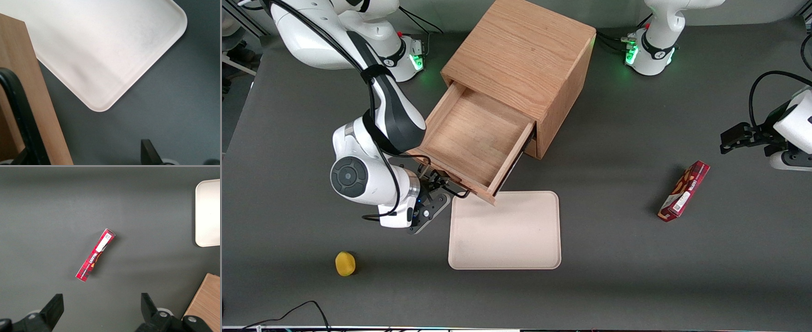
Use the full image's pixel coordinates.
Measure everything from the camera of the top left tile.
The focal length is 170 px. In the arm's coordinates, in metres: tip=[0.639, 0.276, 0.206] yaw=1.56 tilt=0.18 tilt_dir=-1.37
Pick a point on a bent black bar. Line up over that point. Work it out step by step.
Bent black bar: at (23, 110)
Spot straight below the gripper: (114, 91)
Gap right in the picture ≈ -0.034 m
Gap up in the picture ≈ 0.043 m, after correcting for the viewing angle (in raw pixels, the point is below the landing spot)
Picture right, in the arm's axes = (cos(yaw), sin(yaw)) = (cos(1.56), sin(1.56)) = (0.011, 1.000)
Picture up, in the arm's axes = (-sin(yaw), cos(yaw)) = (-1.000, 0.011)
Move = gap right · picture right + gap up · picture up = -0.034 · (0.011, 1.000) + 0.043 · (-1.000, 0.011) = (-0.043, -0.034) m
Goal = tip + move = (0.639, 0.276) + (-0.043, -0.034) = (0.596, 0.242) m
Distance to move = √((-0.043)² + (-0.034)²) = 0.055 m
Lined up before moving (within 0.02 m)? 0.055 ≥ 0.02, so no
